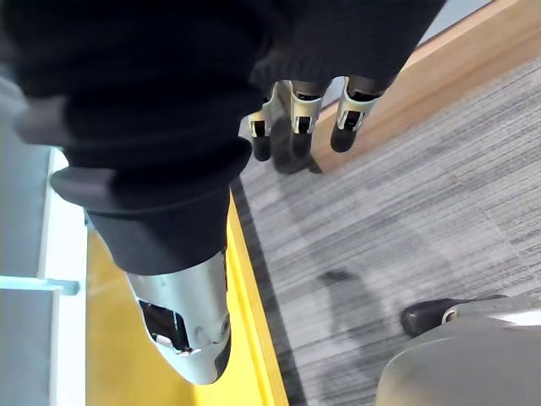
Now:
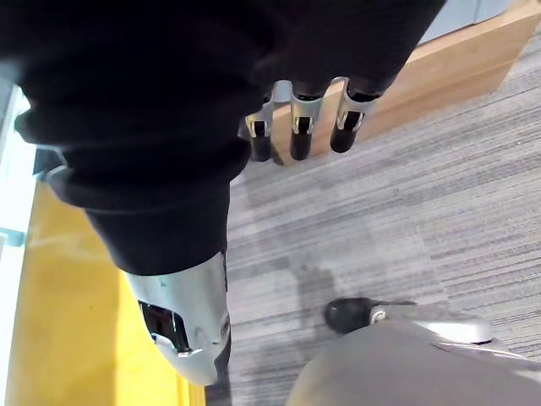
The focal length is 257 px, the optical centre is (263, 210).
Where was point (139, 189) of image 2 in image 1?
on the gripper
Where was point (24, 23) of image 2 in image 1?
on the gripper
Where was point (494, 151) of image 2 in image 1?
out of view
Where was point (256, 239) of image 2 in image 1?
[307, 253]
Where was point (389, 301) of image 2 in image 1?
[472, 298]
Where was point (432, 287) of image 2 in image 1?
[520, 275]
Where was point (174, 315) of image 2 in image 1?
on the gripper
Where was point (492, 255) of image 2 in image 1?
out of view
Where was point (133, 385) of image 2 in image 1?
out of view
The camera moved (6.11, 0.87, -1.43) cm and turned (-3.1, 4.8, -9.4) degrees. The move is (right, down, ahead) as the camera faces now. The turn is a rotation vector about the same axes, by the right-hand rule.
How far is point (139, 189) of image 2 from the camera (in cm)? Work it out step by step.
Same point in image 1: it moves with the camera, so can't triangulate
Depth by eye ≈ 4.9 cm
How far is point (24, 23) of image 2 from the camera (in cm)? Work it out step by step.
Same point in image 1: it moves with the camera, so can't triangulate
Depth by eye ≈ 3.4 cm
